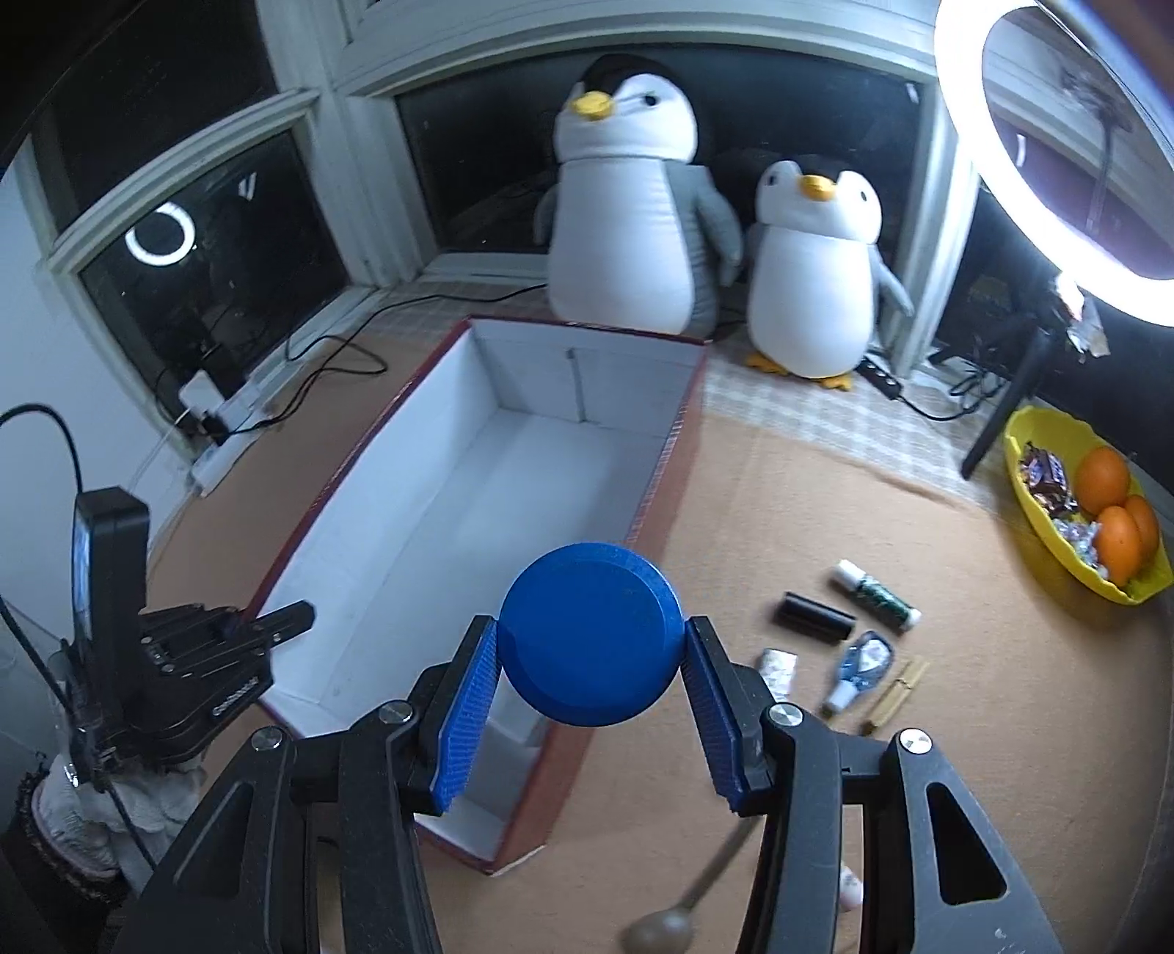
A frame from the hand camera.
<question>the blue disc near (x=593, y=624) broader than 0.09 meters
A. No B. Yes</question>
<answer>A.</answer>
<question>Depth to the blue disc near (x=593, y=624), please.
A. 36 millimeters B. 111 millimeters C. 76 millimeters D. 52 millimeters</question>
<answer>B.</answer>
